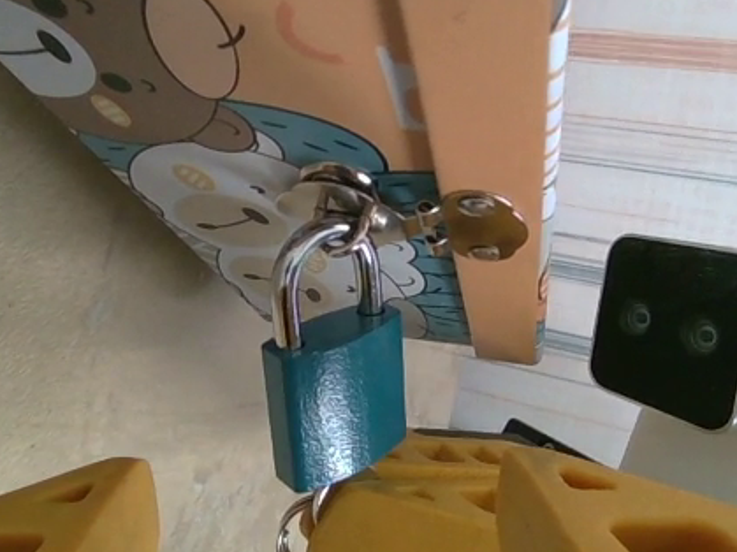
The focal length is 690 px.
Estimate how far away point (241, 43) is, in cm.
8.2
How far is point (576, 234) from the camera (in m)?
0.68
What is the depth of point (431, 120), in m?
0.09
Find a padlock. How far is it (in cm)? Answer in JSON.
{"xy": [335, 364], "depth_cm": 10.7}
